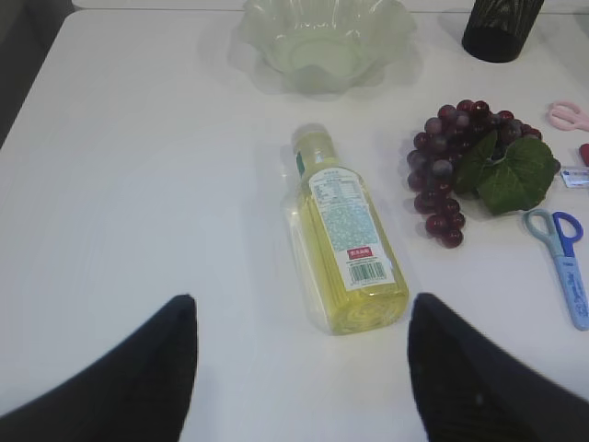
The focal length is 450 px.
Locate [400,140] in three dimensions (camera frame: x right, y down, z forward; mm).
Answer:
(120, -74, 510)

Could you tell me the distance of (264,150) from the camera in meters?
0.49

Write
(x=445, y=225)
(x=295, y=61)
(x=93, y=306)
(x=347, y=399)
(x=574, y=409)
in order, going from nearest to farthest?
(x=574, y=409) < (x=347, y=399) < (x=93, y=306) < (x=445, y=225) < (x=295, y=61)

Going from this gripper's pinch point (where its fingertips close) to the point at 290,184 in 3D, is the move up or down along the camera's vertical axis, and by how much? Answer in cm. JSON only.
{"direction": "up", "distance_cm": 5.4}

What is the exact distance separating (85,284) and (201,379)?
13.2 cm

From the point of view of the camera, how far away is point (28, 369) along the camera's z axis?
34.1cm

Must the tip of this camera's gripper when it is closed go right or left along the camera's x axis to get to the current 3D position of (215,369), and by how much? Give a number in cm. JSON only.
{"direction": "left", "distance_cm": 6.2}

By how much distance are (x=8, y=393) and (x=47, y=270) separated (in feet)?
0.34

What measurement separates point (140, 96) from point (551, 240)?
0.47m

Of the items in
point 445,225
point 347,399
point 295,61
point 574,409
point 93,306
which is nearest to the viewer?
point 574,409

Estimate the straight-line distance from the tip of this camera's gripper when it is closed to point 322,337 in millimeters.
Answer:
255

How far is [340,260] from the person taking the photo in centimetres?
33.8

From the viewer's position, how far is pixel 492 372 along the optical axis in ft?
0.27

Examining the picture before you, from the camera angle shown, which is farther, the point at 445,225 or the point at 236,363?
the point at 445,225

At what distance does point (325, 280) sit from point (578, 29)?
59.7 centimetres

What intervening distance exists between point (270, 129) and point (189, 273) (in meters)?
0.20

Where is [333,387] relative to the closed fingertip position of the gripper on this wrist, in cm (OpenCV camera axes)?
(2.7, 10.3, 21.9)

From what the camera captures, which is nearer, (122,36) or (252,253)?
(252,253)

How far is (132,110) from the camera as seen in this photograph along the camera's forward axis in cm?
52.3

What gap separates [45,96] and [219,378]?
39.7 centimetres

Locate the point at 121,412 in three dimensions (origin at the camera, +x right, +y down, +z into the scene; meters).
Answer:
(-0.027, 0.032, 0.071)

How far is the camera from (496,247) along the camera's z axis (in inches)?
16.69

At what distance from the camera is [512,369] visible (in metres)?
0.08

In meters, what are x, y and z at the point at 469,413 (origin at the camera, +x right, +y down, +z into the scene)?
(0.032, 0.039, 0.085)

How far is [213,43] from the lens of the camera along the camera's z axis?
61.3 centimetres

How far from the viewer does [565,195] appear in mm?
464

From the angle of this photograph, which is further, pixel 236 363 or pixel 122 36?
pixel 122 36
